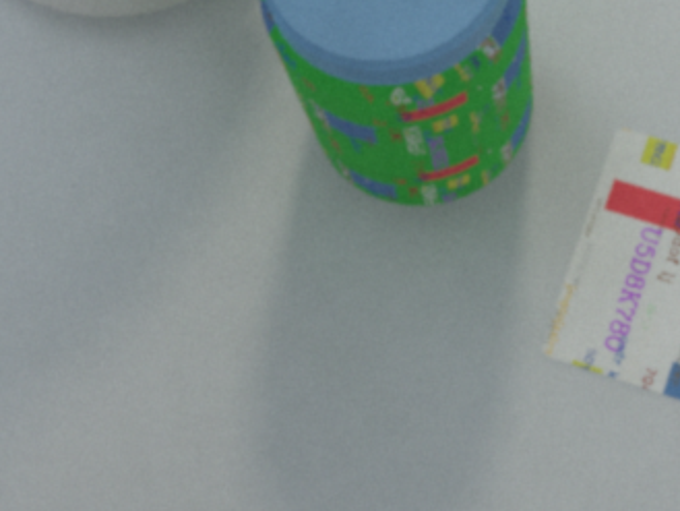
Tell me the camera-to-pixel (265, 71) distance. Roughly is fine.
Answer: 22 inches.
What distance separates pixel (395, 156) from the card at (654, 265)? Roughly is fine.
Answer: 4 inches.
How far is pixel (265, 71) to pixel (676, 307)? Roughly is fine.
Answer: 7 inches.
